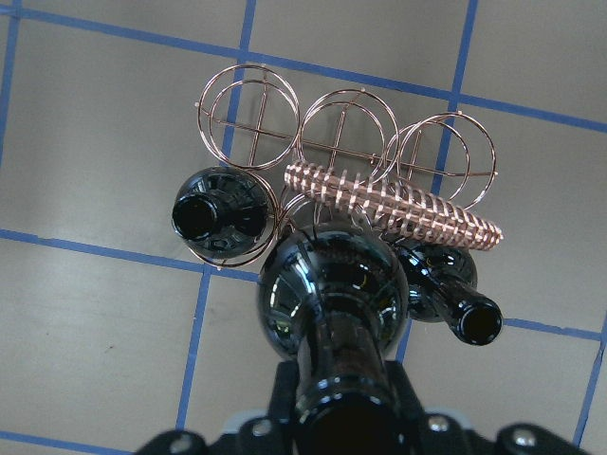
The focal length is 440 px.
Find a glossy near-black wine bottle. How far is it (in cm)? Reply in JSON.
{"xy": [220, 209], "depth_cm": 23.7}
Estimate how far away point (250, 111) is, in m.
0.48
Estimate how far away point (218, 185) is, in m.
0.30
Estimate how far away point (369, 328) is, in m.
0.16
